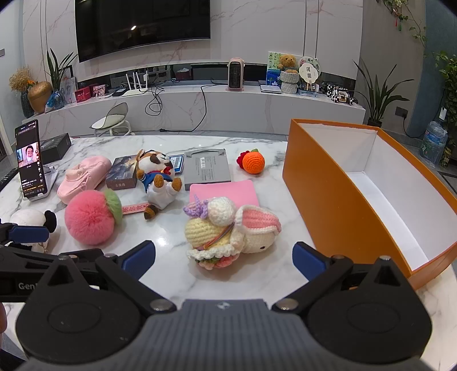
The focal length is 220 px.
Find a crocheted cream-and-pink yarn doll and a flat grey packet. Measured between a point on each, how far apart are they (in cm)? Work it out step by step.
Crocheted cream-and-pink yarn doll: at (228, 231), depth ≈ 22.5 cm
Flat grey packet: at (207, 165), depth ≈ 38.6 cm
Difference in the image plane ≈ 9.6 cm
Depth difference = 38.6 − 22.5 = 16.1 cm
Distance = √(difference in the image plane² + depth difference²) = √(9.6² + 16.1²) = 18.7 cm
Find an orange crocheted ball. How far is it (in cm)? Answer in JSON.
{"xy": [253, 163], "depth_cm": 38.7}
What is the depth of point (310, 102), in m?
1.324
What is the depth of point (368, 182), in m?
0.389
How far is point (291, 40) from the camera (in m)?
1.259
